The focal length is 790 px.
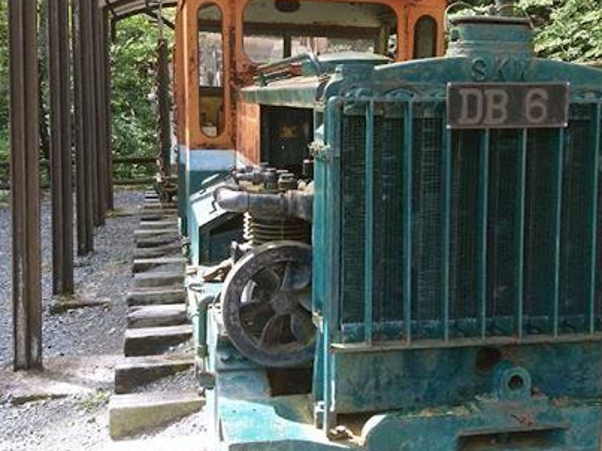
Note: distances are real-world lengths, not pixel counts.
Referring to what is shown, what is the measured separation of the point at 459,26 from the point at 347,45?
2832 millimetres

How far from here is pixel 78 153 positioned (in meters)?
9.39

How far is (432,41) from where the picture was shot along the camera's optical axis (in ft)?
17.3

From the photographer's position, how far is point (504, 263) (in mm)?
2697

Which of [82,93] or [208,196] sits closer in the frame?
[208,196]

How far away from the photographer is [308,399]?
2.96 metres

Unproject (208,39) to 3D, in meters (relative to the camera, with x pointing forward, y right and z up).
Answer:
(5.32, -0.62, 1.26)

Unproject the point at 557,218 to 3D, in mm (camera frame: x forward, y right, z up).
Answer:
(2652, 883, 23)

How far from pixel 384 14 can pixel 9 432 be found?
350 centimetres

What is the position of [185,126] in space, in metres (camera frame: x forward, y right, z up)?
(6.06, -0.87, 0.76)

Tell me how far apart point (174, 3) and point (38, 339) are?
26.4 ft

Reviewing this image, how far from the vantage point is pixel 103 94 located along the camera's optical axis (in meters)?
12.5

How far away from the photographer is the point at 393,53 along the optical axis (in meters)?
5.25

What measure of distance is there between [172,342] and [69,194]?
2773 mm

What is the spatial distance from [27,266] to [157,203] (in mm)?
6439

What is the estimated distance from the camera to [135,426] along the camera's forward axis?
171 inches

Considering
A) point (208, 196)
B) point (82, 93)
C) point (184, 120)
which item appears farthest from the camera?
point (82, 93)

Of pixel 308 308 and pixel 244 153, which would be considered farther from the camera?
pixel 244 153

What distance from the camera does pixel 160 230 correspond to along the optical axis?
9.44 metres

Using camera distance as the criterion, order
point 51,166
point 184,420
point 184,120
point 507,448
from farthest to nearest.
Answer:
point 51,166 → point 184,120 → point 184,420 → point 507,448

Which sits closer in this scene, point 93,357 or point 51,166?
point 93,357

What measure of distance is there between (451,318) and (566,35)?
10049mm

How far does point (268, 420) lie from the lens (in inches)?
104
